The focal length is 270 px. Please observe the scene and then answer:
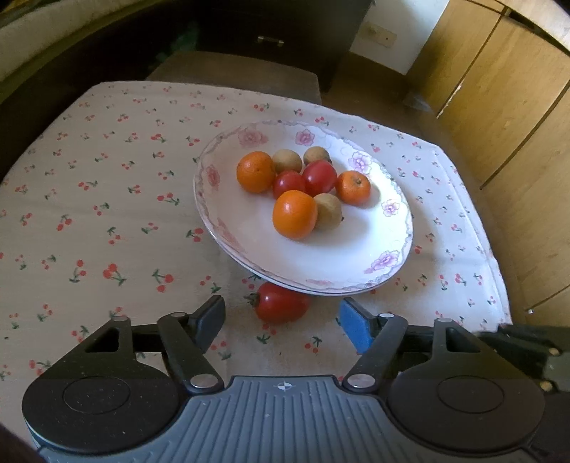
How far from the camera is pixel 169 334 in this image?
8.3 cm

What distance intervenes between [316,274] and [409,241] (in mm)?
82

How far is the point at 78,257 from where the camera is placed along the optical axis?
0.152m

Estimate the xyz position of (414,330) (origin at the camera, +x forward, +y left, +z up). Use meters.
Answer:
(0.088, -0.049, -0.034)

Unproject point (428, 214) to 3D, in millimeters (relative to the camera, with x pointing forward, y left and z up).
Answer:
(282, -170, 32)

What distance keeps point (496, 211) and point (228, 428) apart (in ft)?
2.876

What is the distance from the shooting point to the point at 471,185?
726mm

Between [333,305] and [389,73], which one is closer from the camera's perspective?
[333,305]

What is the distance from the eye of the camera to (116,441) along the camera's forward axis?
1.35 inches

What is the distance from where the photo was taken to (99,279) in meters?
0.151

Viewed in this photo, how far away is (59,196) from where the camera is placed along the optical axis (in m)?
0.168

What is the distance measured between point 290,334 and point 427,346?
0.106 m

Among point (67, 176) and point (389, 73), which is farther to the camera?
point (389, 73)

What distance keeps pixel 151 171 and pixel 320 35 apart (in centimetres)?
85.2

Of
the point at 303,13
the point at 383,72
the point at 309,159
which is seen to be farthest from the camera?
the point at 383,72

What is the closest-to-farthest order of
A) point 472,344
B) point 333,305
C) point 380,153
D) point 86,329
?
point 472,344, point 86,329, point 333,305, point 380,153

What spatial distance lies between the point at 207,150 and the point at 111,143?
0.120m

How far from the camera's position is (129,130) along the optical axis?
0.234 meters

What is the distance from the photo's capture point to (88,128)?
8.64 inches

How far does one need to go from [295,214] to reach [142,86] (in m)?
0.298

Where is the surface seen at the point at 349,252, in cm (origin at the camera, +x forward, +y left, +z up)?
(21.4, -5.3, -0.9)

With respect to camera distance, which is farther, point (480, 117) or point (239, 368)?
point (480, 117)

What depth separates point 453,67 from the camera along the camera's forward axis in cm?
76.4
